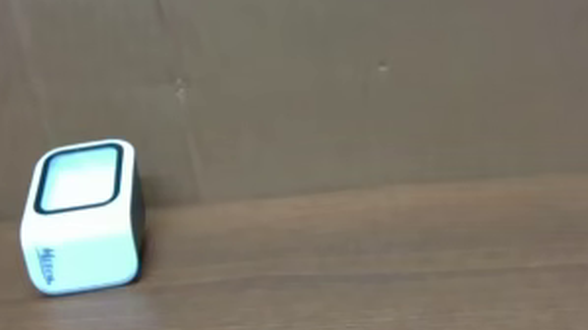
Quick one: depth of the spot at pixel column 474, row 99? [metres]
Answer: I'd estimate 0.607 metres.
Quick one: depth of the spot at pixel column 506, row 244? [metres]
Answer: I'd estimate 0.505 metres.
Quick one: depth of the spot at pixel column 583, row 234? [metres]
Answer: I'd estimate 0.507 metres.
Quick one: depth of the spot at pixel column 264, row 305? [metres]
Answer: I'd estimate 0.467 metres.
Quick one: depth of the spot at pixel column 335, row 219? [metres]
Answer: I'd estimate 0.590 metres.
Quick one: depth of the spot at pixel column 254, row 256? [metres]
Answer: I'd estimate 0.540 metres.
